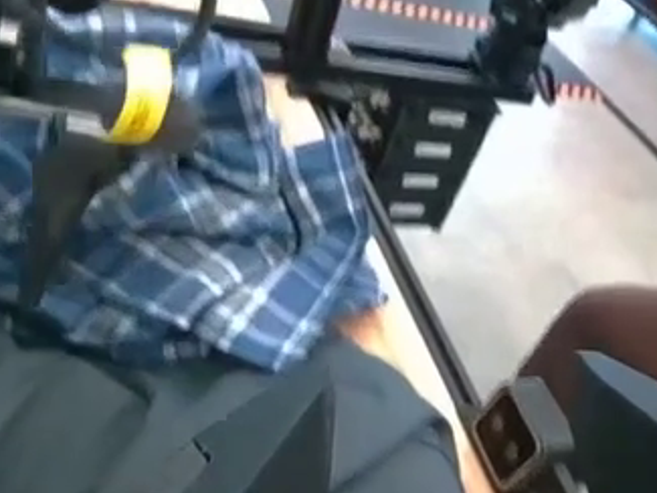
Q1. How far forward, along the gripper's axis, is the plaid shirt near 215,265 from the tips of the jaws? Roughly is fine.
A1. About 9 inches.

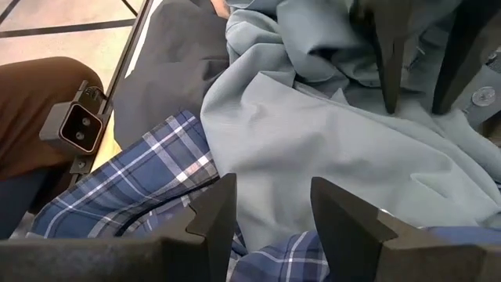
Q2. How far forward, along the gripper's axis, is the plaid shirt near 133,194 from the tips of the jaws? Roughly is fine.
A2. About 2 inches.

